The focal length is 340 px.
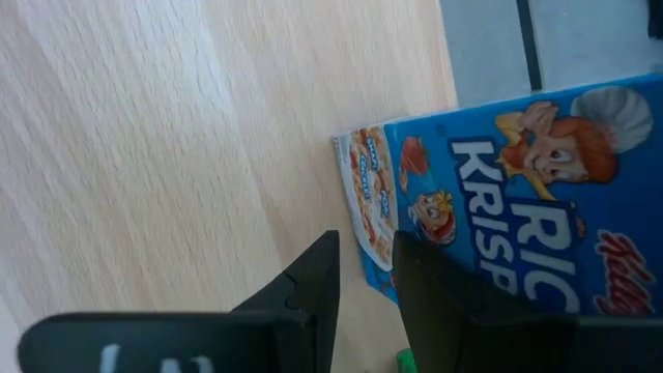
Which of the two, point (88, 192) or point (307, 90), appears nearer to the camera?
point (88, 192)

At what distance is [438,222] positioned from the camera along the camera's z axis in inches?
3.60

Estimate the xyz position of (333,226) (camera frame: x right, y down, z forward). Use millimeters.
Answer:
(-1, 16, 148)

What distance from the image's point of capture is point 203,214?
128 mm

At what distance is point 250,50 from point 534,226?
0.371ft

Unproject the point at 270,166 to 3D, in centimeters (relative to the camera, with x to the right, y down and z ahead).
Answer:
(-2.6, -0.9, 13.5)

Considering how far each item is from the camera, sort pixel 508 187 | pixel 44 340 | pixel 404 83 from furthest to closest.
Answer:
pixel 404 83, pixel 508 187, pixel 44 340

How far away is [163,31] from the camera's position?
0.12 meters

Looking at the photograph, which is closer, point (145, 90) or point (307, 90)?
point (145, 90)

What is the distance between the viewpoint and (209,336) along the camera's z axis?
1.38 inches

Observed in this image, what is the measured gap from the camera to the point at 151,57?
0.383 feet

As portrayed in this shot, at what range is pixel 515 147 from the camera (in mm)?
66

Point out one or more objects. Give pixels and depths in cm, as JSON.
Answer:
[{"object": "blue box", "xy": [497, 197], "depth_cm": 7.2}]

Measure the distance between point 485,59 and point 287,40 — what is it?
4.934 ft

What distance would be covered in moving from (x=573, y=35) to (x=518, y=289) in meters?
2.01

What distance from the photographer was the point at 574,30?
1.58 meters

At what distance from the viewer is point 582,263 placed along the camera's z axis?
59mm

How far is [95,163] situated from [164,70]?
40mm
